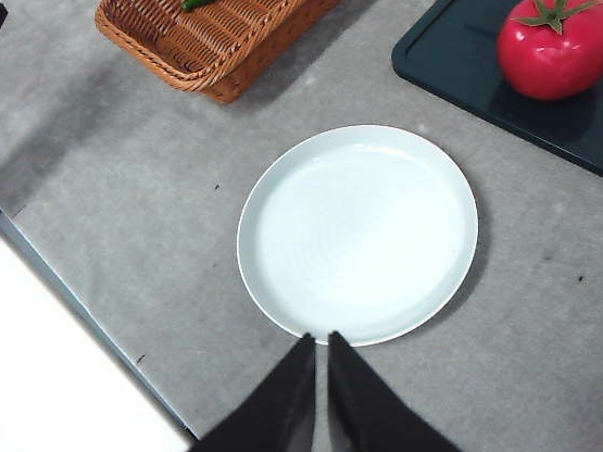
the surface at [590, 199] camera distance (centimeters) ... 35.0
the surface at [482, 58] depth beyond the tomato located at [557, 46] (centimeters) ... 8.7
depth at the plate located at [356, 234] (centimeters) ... 38.6
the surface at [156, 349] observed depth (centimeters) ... 39.5
